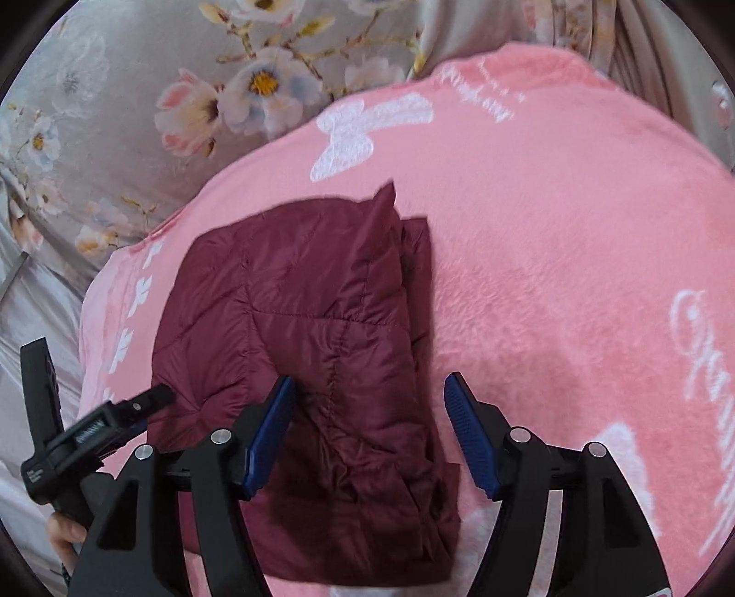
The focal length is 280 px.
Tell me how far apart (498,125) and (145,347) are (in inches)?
25.10

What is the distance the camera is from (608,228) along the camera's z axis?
15.2 centimetres

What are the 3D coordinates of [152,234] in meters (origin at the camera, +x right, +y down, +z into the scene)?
(-0.634, -0.214, 0.632)

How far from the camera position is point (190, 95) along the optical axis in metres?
0.360

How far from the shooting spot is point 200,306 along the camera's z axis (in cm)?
18.9

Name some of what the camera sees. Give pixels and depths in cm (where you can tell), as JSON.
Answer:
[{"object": "pink blanket", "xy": [551, 257], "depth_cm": 16.4}, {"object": "grey floral bedsheet", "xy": [138, 101]}]

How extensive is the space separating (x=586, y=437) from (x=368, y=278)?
0.145 metres

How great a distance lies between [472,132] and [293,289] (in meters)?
0.292

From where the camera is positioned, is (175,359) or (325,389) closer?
(325,389)

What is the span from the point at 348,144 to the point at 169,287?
0.419 meters

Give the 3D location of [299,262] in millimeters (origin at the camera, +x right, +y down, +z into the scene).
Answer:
(-43, -28, 169)

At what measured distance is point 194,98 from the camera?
370mm

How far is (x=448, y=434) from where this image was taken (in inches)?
5.41

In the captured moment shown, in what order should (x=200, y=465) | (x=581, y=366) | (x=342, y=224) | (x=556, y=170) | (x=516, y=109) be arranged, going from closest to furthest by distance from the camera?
(x=200, y=465) → (x=581, y=366) → (x=342, y=224) → (x=556, y=170) → (x=516, y=109)

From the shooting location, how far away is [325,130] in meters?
0.472

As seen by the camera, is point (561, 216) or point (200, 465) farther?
point (561, 216)

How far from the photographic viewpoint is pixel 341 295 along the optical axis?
0.147 meters

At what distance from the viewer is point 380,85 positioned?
18.45 inches
